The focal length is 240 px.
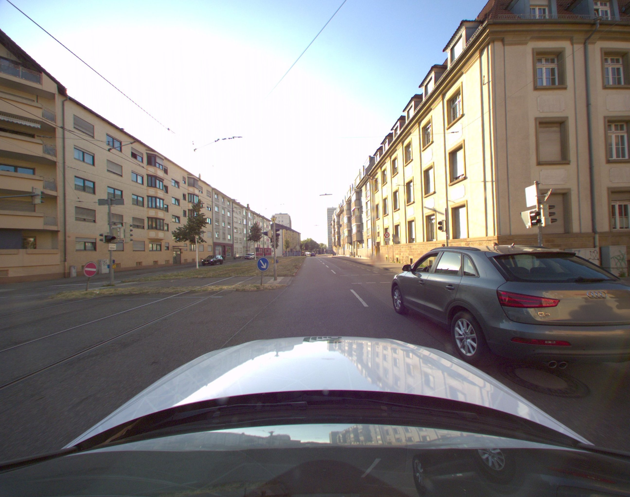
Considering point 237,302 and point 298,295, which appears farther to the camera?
point 298,295

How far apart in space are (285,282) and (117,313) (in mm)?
6674

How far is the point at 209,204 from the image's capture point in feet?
160

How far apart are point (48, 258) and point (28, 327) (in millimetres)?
20597

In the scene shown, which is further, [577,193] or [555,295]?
[577,193]

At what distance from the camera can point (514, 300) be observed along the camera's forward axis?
8.12 feet

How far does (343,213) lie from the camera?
195 feet

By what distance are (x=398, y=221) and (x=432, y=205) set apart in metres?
6.47

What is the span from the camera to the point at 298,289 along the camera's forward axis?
9722mm

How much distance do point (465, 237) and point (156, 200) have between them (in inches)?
1394

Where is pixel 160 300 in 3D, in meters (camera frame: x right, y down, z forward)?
(-5.36, 1.77, 7.93)

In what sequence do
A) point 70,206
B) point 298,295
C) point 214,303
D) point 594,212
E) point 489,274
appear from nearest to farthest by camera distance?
point 489,274, point 214,303, point 298,295, point 594,212, point 70,206

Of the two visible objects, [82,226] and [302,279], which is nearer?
[302,279]

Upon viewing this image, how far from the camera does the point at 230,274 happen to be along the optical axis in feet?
56.5

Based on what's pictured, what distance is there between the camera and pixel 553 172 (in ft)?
36.6

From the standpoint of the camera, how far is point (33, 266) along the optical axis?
58.9ft

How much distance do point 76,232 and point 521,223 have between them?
33.0 meters

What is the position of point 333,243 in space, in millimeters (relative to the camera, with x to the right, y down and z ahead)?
(4705, -1111, 78581)

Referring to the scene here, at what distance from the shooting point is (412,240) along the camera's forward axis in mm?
20501

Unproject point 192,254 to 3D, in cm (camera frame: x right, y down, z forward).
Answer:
(-2222, 129, 4132)

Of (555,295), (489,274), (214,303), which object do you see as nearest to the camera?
(555,295)

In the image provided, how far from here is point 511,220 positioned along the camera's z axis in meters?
11.0

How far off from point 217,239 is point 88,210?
2944 centimetres
